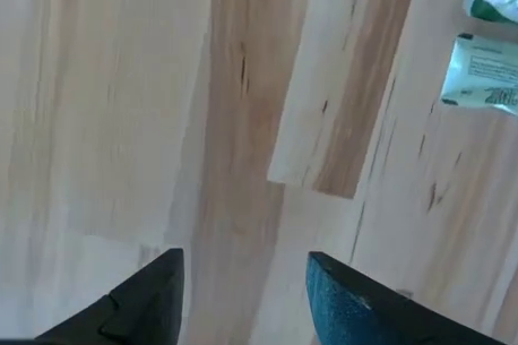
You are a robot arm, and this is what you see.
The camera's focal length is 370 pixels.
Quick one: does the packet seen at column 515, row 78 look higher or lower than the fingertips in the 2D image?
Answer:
higher
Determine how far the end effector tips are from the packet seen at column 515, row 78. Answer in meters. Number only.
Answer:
0.158
